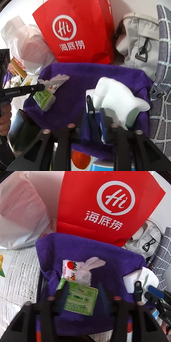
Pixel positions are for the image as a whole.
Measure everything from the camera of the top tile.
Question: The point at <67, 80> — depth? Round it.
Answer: That's 26 centimeters.

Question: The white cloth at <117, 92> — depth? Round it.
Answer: That's 11 centimeters.

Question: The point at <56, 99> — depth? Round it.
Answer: That's 23 centimeters.

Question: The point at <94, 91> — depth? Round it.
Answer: That's 15 centimeters.

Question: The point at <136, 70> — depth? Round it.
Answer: That's 17 centimeters.

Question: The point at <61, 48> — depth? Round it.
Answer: That's 25 centimeters.

